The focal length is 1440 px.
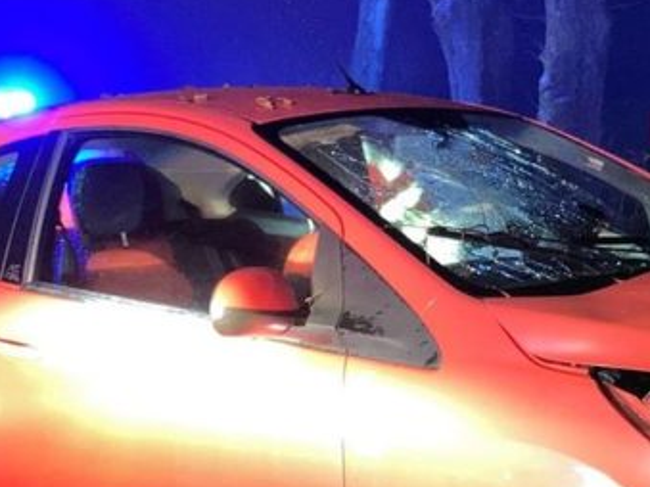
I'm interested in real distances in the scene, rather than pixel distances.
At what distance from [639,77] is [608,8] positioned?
29989mm

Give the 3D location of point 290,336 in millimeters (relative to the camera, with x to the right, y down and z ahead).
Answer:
(-87, 244, 3795)

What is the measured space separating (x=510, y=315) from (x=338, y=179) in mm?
796

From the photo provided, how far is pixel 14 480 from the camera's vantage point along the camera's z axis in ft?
14.4

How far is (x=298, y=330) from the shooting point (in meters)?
3.79

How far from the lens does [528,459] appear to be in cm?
329

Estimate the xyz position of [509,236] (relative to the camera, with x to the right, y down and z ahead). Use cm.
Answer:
(52, -2, 408)

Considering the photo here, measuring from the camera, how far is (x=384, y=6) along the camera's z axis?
35042mm

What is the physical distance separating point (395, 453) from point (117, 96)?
1840mm

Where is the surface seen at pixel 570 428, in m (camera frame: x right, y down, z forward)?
(0.56, 0.42, 3.25)

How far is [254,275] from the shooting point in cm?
377

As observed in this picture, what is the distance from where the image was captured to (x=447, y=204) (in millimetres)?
4253

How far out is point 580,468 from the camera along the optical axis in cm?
321

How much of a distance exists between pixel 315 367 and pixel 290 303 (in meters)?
0.18

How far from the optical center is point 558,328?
3.36 meters

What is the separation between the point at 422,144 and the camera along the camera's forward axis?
4.54m

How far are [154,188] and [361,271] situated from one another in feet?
4.57
